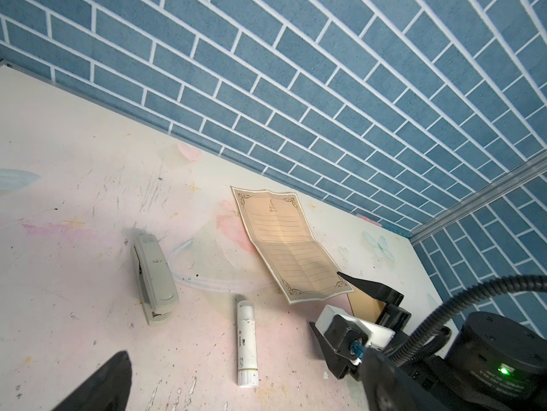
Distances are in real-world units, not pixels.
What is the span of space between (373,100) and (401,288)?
0.45 metres

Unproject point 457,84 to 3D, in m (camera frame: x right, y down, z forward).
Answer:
(0.367, -0.226, 0.549)

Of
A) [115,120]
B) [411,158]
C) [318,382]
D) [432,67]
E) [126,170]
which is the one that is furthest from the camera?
[411,158]

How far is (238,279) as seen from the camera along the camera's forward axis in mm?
366

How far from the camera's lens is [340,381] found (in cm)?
36.6

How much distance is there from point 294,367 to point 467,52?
606 millimetres

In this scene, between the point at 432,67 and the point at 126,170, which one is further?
the point at 432,67

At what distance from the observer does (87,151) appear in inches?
13.49

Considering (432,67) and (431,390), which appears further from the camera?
(432,67)

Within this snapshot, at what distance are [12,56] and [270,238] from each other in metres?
0.55

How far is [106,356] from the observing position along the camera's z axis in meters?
0.21

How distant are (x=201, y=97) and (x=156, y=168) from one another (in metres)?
0.17

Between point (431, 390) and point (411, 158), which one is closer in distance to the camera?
point (431, 390)

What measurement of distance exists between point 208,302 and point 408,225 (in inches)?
31.91

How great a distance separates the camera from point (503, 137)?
66.2 cm

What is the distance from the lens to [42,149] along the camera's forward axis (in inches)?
11.92

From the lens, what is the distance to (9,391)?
0.528 ft

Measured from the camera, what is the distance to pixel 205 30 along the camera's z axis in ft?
1.33

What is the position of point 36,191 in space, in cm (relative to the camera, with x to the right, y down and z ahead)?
(-30.6, -1.8, 26.6)

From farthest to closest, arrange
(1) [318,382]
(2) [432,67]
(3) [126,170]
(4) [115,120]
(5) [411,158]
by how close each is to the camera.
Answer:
(5) [411,158] > (2) [432,67] > (4) [115,120] > (3) [126,170] > (1) [318,382]

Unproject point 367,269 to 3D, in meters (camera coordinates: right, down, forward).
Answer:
(0.232, 0.153, 0.609)

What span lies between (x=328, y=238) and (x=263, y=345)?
322 mm

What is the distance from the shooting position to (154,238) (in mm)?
287
